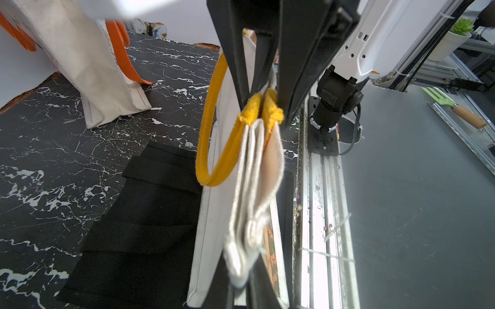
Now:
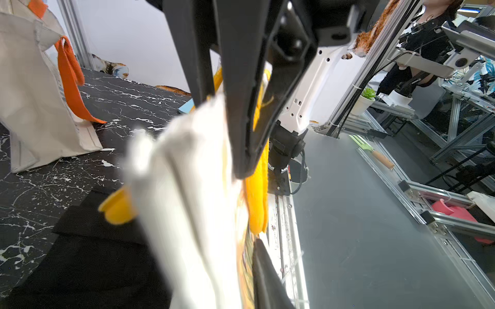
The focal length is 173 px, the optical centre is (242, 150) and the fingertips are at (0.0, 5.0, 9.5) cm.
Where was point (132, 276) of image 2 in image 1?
[185, 217]
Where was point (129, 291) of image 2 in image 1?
[183, 229]
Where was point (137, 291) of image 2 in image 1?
[189, 230]
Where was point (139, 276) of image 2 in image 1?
[191, 218]
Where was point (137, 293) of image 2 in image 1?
[189, 231]
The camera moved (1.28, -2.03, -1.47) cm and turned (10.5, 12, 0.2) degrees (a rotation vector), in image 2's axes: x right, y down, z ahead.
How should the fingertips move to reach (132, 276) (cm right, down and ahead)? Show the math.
Same point in image 1: (185, 217)
Lens distortion: small
Corrected for the turn = (185, 217) rotated by (-10.5, -12, -0.2) degrees = (133, 267)
Parallax in y = 267 − 276 = -9 px, too small to triangulate
Estimated depth ≈ 26.2 cm
Right of the camera ≈ -16.6 cm
Down from the camera ≈ 18.0 cm
Offset = (right, down, depth) − fingertips = (-16.6, 18.0, 26.2) − (0.0, 5.0, 9.5) = (-16.6, 13.0, 16.7) cm
Is that point where the fingertips would close? no
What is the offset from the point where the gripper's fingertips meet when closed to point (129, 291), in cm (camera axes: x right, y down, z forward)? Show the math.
Same point in image 1: (183, 229)
Lens distortion: small
Corrected for the turn = (183, 229) rotated by (-10.5, -12, -0.2) degrees = (129, 284)
Parallax in y = 284 − 291 = -7 px, too small to triangulate
Estimated depth ≈ 25.1 cm
Right of the camera ≈ -16.3 cm
Down from the camera ≈ 19.3 cm
Offset = (right, down, depth) − fingertips = (-16.3, 19.3, 25.1) − (0.0, 5.0, 9.5) = (-16.3, 14.3, 15.6) cm
Is that point where the fingertips would close? no
